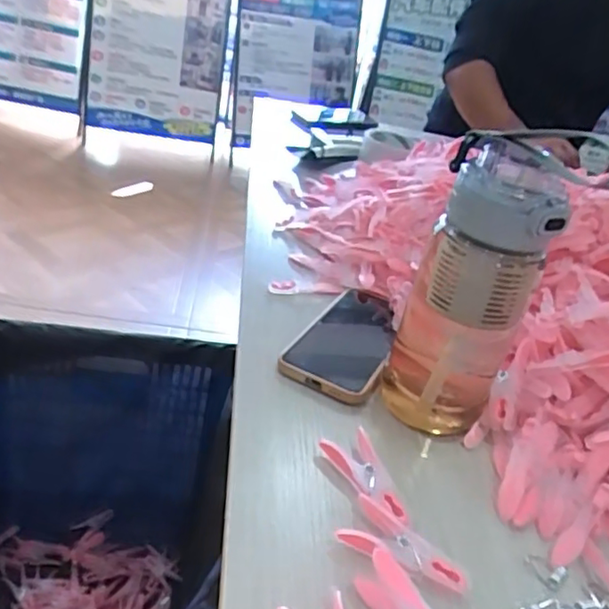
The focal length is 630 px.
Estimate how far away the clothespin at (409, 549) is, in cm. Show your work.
Opposite edges: (354, 530), (460, 594)
Actual size ≈ 7.3 cm
Size in pixels = √((460 - 354)² + (594 - 530)²) = 124 px
Distance = focal length · actual size / size in pixels = 630 · 7.3 / 124 = 37.1 cm
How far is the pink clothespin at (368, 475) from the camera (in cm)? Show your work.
Opposite edges: (356, 431), (406, 523)
Actual size ≈ 7.0 cm
Size in pixels = √((406 - 356)² + (523 - 431)²) = 105 px
Distance = focal length · actual size / size in pixels = 630 · 7.0 / 105 = 42.0 cm
